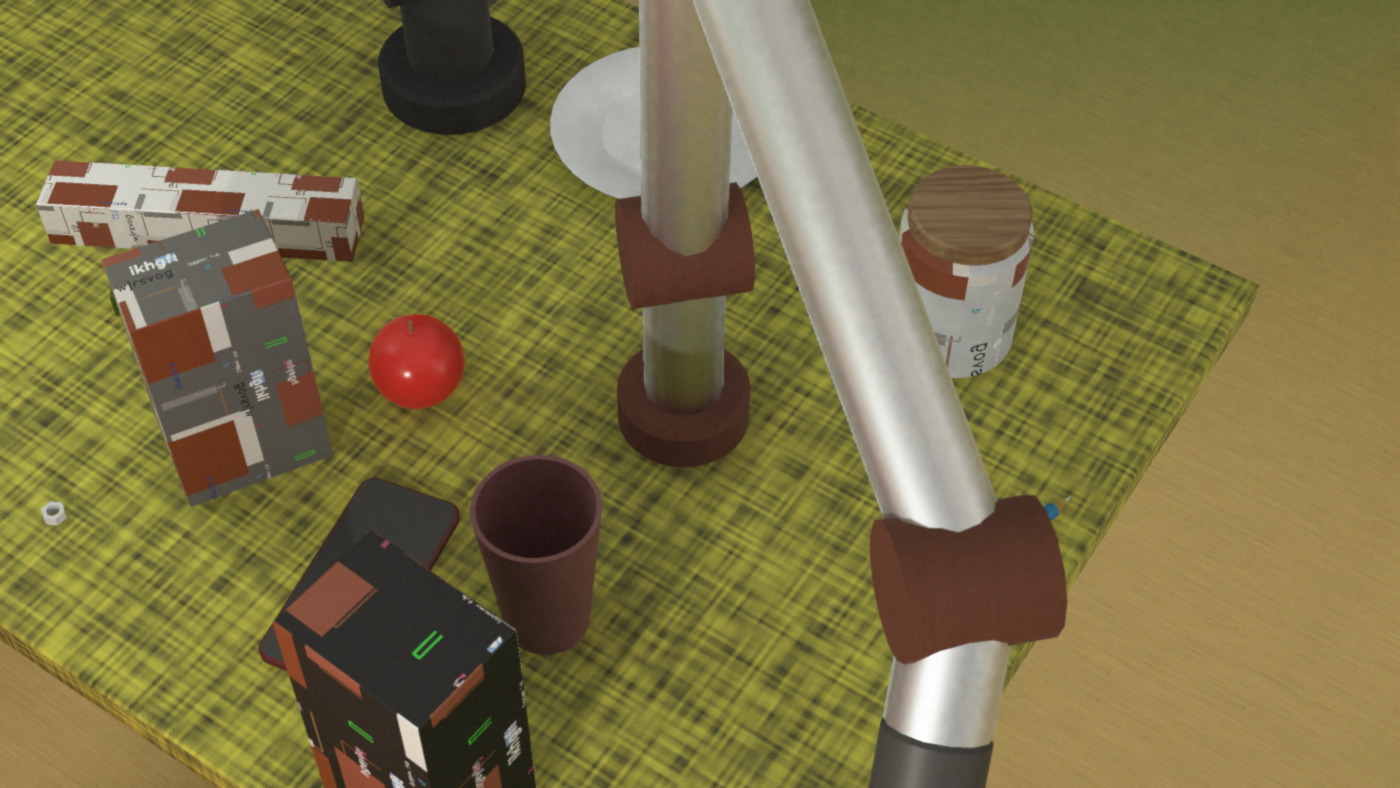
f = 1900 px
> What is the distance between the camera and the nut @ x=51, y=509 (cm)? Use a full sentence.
From the viewpoint of this photo, the nut @ x=51, y=509 is 118.8 centimetres away.
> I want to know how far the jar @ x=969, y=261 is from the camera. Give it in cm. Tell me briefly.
The jar @ x=969, y=261 lies at roughly 117.4 centimetres from the camera.
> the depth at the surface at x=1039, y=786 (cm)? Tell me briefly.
The surface at x=1039, y=786 is at a depth of 175.6 centimetres.
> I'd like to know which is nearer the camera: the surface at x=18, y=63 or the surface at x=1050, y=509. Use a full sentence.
When the surface at x=18, y=63 and the surface at x=1050, y=509 are compared by distance to the camera, the closer is the surface at x=1050, y=509.
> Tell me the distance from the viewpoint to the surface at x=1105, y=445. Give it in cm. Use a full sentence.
The distance from the camera to the surface at x=1105, y=445 is 123.0 centimetres.
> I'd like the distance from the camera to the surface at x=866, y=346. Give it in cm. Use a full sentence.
The estimated depth of the surface at x=866, y=346 from the camera is 83.6 centimetres.
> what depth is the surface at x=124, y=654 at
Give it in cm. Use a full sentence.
The distance between the lens and the surface at x=124, y=654 is 112.6 centimetres.
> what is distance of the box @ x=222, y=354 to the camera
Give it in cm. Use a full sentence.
The range from the camera to the box @ x=222, y=354 is 110.7 centimetres.
